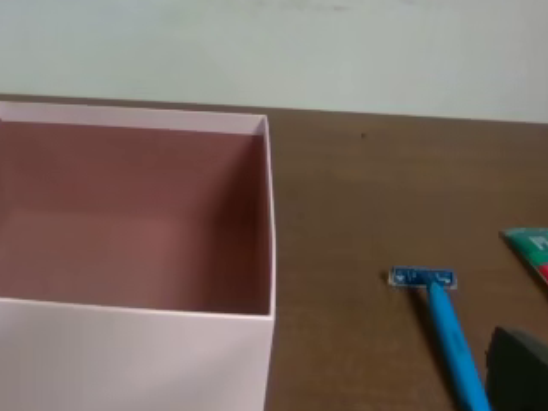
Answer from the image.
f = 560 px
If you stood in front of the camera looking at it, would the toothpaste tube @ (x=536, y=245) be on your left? Yes
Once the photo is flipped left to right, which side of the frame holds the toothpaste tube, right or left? Left
